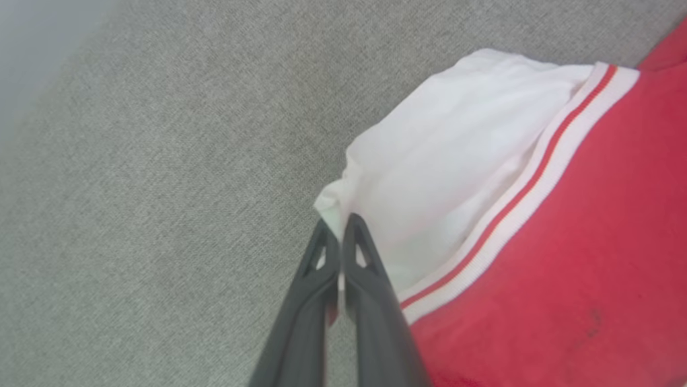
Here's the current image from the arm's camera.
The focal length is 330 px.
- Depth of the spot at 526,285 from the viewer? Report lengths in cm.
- 16.3cm.
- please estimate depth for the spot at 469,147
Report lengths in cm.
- 16.3cm.
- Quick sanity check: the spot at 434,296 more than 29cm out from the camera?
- No.
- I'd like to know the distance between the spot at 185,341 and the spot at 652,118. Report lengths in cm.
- 26.6cm.
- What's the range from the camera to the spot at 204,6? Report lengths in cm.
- 18.8cm.
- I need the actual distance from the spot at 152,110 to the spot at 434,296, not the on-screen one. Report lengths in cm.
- 18.3cm.
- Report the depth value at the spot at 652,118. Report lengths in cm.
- 15.5cm.
